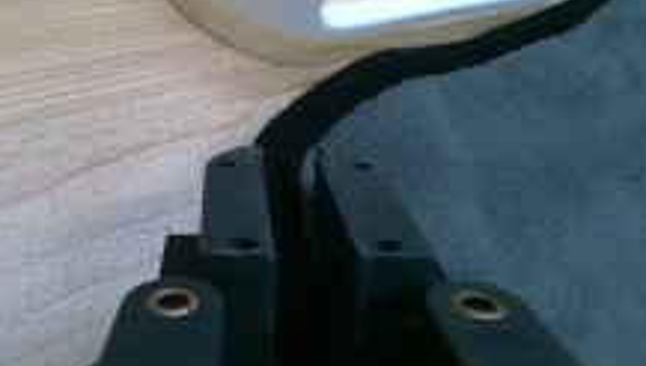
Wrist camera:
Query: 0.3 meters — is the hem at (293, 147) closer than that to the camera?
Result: Yes
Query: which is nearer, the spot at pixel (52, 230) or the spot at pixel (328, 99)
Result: Between the spot at pixel (52, 230) and the spot at pixel (328, 99), the one more in the foreground is the spot at pixel (52, 230).
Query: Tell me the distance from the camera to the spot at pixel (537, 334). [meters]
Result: From the viewpoint of this photo, the spot at pixel (537, 334) is 0.069 meters away.
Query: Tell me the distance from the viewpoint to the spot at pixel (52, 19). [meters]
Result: In this image, the depth of the spot at pixel (52, 19) is roughly 0.134 meters.
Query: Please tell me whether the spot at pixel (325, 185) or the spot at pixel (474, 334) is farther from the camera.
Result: Comparing the spot at pixel (474, 334) and the spot at pixel (325, 185), the more distant object is the spot at pixel (325, 185).
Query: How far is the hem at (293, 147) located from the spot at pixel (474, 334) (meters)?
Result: The actual distance between the hem at (293, 147) and the spot at pixel (474, 334) is close to 0.072 meters.
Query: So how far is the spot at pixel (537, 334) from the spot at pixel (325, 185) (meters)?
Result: distance from the spot at pixel (537, 334) to the spot at pixel (325, 185) is roughly 0.038 meters
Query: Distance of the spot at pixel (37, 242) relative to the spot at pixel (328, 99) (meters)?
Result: Straight-line distance, the spot at pixel (328, 99) to the spot at pixel (37, 242): 0.077 meters.
